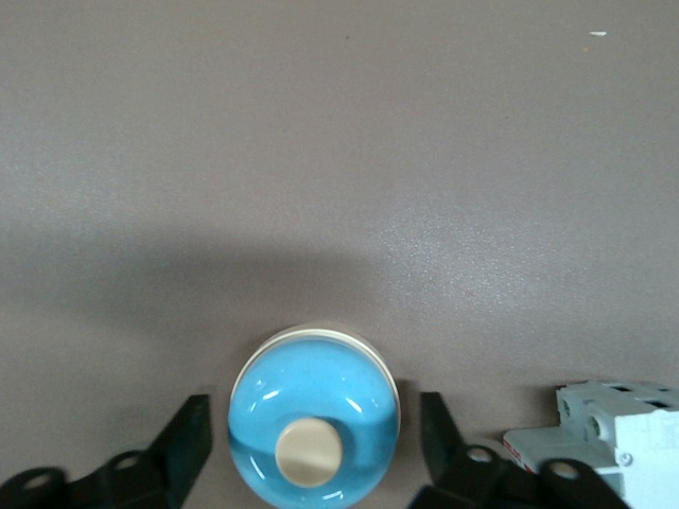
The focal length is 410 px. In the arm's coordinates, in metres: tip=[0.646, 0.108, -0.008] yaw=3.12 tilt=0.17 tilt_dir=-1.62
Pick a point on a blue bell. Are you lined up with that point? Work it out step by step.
Blue bell: pixel (314, 399)
Spot straight below the gripper: (314, 405)
Gap right in the image ≈ 0.003 m
Gap up in the image ≈ 0.014 m
Image right, in the arm's axes = (cos(yaw), sin(yaw)) = (cos(3.12), sin(3.12)) = (-1.000, 0.022)
Image up, in the arm's axes = (-sin(yaw), cos(yaw)) = (-0.022, -1.000)
Move = gap right × image right + gap up × image up = 0.003 × (-1.000, 0.022) + 0.014 × (-0.022, -1.000) = (-0.003, -0.014) m
New position = tip + move = (0.646, 0.108) + (-0.003, -0.014) = (0.643, 0.094) m
Length of the move = √((-0.003)² + (-0.014)²) = 0.014 m
Lined up (within 0.02 m)? 0.014 < 0.02, so yes
